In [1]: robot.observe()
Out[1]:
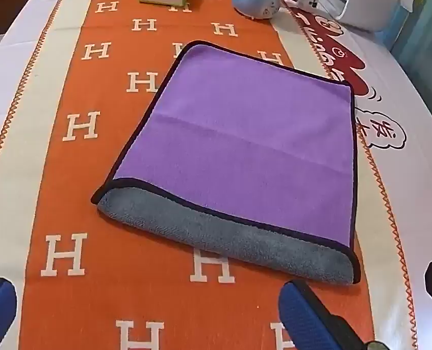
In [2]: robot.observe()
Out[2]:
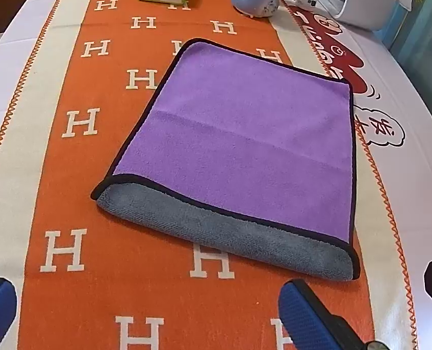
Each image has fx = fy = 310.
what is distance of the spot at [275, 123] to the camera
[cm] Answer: Approximately 42.5 cm
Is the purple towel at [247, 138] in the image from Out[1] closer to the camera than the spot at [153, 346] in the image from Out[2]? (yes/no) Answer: No
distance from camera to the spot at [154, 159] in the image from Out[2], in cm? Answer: Approximately 35.8 cm
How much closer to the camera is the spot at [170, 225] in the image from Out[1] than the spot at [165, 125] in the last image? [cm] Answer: 8.3 cm
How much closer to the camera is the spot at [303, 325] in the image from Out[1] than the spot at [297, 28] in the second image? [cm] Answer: 51.4 cm
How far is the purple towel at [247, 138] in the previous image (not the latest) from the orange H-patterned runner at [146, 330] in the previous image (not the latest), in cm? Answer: Approximately 25.9 cm
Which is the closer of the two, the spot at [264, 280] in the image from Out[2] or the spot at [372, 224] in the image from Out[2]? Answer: The spot at [264, 280] in the image from Out[2]
